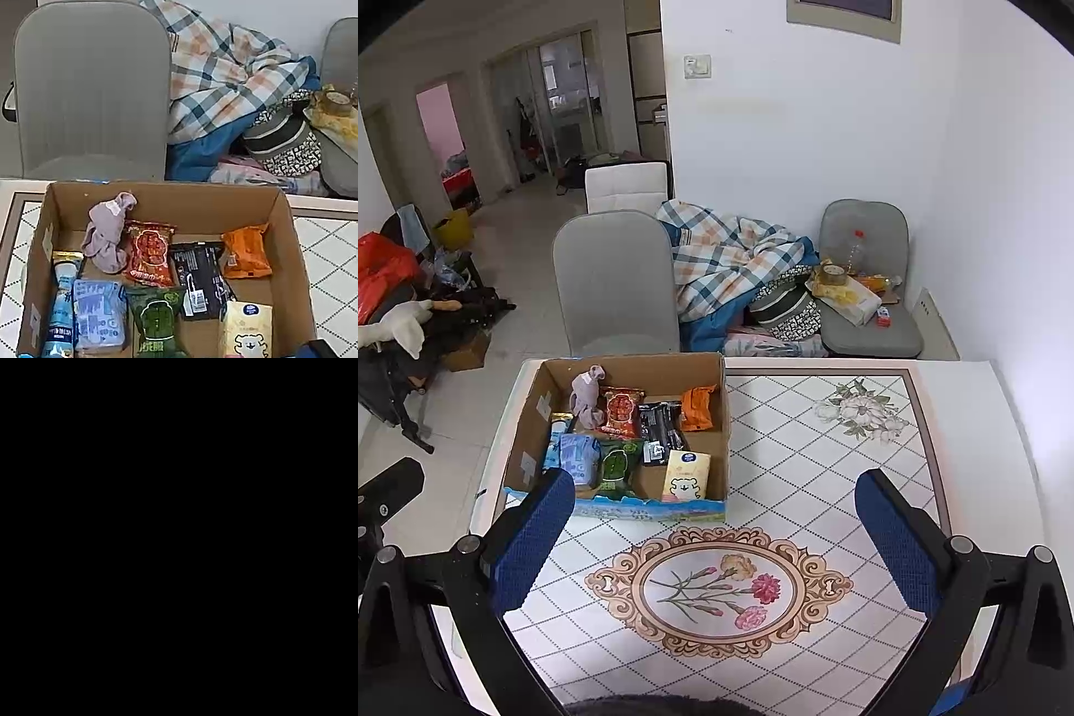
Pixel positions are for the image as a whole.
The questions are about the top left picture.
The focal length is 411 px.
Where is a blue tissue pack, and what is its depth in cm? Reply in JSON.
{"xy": [100, 315], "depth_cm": 50.1}
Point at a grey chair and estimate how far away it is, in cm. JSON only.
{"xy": [90, 89], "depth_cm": 95.3}
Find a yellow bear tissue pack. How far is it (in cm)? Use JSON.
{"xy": [245, 332], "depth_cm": 47.8}
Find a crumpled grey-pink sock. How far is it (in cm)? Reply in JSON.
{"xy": [108, 235], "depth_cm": 55.3}
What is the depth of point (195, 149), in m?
1.11
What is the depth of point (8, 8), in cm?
258.5
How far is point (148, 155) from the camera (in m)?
1.06
